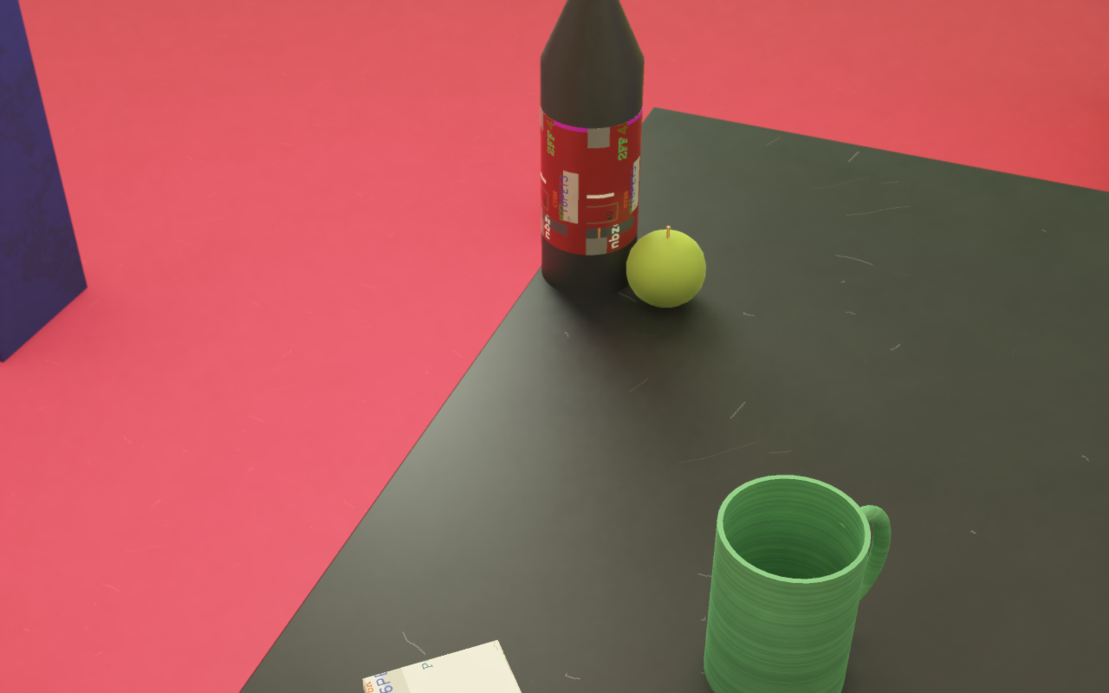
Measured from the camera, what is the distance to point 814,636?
77.3 centimetres

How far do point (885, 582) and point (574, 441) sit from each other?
0.232 meters

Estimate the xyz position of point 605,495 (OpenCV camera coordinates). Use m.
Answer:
(0.034, 0.099, 0.963)

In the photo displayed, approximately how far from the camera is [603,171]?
1.072 m

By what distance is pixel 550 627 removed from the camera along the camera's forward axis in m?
0.873

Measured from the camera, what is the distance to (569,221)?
3.612 ft

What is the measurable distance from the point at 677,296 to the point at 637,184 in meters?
0.091

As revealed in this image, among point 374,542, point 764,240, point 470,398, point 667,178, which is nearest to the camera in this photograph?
point 374,542

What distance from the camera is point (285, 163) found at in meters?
2.893

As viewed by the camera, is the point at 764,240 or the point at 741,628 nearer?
the point at 741,628

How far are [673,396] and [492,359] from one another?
0.138 metres

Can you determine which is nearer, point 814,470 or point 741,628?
point 741,628

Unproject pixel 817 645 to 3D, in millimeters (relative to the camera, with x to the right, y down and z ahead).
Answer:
(141, 160, 779)

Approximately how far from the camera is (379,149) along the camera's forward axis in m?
2.936

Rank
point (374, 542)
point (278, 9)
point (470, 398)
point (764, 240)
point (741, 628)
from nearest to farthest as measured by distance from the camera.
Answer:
point (741, 628) < point (374, 542) < point (470, 398) < point (764, 240) < point (278, 9)

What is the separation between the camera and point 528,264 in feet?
8.570

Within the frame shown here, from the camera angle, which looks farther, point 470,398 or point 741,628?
point 470,398

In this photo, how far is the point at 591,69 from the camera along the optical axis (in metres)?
1.024

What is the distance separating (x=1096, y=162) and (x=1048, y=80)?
350 mm

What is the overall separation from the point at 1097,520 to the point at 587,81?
1.485 ft

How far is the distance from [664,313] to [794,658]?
39.5cm

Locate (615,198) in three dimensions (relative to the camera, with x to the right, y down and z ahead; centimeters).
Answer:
(4.6, -11.1, 109.0)

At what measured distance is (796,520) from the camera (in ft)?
2.711
